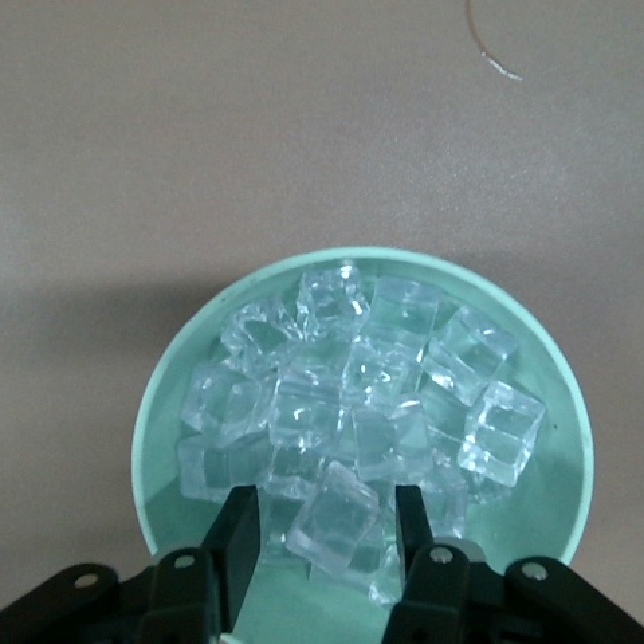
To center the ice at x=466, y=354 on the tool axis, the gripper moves 1.8 in right and 1.9 in up.
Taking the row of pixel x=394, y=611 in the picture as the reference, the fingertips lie above it.
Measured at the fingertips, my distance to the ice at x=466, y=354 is 2.6 in.
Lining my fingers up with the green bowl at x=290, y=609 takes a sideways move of 0.5 in left.
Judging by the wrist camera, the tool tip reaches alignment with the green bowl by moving down.
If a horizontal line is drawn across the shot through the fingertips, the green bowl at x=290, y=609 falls below it.
